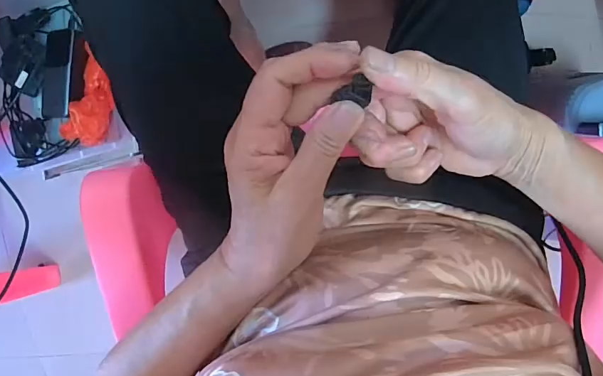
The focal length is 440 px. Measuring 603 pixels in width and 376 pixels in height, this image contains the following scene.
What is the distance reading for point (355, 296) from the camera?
0.861 feet

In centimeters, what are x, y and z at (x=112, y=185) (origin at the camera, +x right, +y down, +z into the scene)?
(-15.2, -0.4, 33.2)

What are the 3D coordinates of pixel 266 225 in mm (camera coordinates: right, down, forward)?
(-18, 19, 227)

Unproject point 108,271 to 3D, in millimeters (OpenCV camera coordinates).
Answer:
(-163, 68, 343)

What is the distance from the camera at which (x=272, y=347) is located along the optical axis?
25.2 centimetres

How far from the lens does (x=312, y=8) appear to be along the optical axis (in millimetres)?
814

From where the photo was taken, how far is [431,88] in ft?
0.647

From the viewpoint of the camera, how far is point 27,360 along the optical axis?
0.816 metres

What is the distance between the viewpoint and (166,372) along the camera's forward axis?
0.884ft

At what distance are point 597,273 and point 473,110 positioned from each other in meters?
0.301

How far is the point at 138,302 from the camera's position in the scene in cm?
34.8

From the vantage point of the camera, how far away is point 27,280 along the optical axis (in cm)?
79.6

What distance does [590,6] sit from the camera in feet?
2.585
